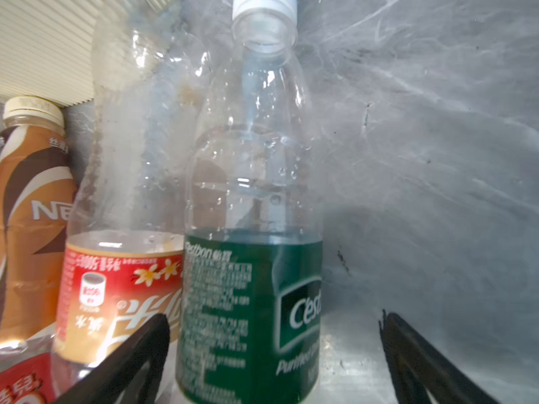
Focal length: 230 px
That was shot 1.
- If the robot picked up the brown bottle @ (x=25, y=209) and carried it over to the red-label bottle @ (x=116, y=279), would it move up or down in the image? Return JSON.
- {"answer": "down"}
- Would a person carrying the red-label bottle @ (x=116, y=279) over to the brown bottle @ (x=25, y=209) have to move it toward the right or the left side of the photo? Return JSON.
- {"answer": "left"}
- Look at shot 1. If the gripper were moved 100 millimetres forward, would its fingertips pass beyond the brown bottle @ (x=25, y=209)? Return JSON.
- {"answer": true}
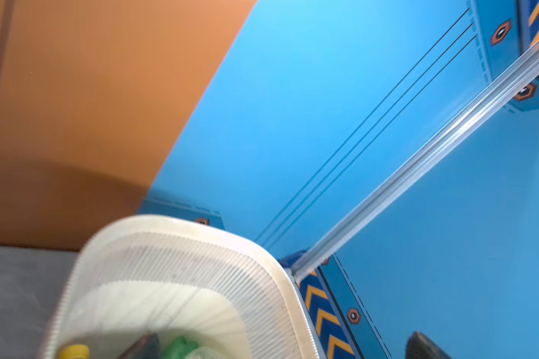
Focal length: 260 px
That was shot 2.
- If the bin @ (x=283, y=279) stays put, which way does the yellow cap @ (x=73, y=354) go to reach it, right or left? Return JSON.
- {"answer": "right"}
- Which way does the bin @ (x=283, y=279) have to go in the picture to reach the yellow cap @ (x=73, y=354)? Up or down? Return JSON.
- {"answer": "down"}
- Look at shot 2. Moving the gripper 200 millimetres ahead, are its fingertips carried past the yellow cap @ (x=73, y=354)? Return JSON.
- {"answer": true}
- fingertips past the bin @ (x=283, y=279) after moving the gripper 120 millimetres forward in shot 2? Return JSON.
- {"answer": false}
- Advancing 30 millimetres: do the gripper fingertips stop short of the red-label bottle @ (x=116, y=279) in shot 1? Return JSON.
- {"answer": false}
